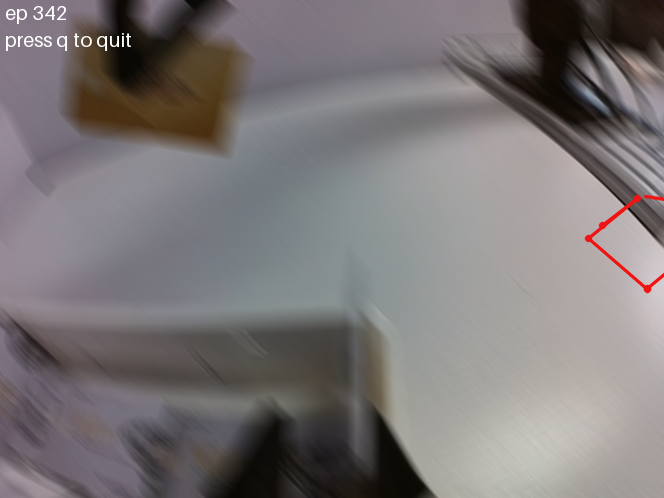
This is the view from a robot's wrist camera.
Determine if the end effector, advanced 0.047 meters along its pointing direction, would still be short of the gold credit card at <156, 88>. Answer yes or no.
Yes

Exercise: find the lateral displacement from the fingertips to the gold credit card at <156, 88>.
0.078 meters to the left

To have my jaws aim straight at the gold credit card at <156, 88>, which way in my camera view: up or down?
Up

